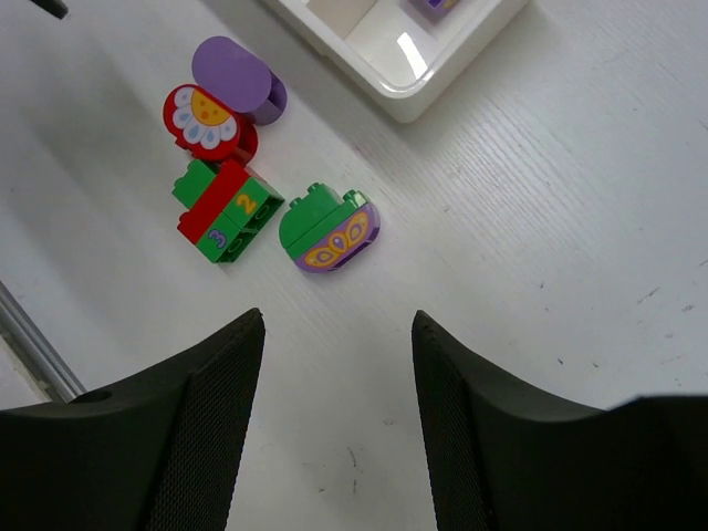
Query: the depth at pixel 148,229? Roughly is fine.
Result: Approximately 0.34 m
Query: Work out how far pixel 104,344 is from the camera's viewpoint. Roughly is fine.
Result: Approximately 0.36 m
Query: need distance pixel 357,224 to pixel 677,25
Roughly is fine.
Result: Approximately 0.24 m
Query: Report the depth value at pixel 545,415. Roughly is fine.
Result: Approximately 0.06 m
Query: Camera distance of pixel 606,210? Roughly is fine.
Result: Approximately 0.28 m
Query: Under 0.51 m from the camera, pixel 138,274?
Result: Yes
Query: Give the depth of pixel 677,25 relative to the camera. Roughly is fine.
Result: Approximately 0.27 m
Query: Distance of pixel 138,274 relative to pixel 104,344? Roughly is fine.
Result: Approximately 0.07 m
